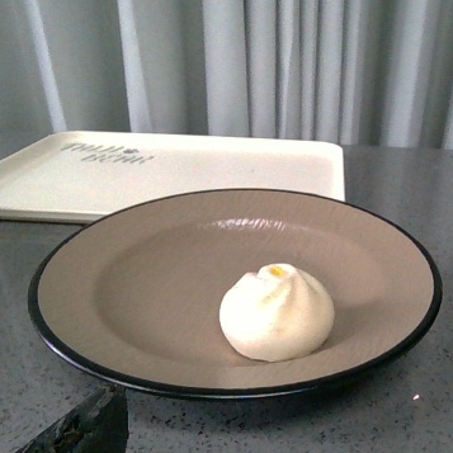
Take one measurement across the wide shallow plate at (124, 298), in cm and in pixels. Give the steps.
True size ~ 21.3 cm
Edge pixels: (29, 293), (440, 293)
Apparent size = 440 - 29 = 411 px
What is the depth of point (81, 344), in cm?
22.6
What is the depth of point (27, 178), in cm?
56.0
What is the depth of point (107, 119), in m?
0.738
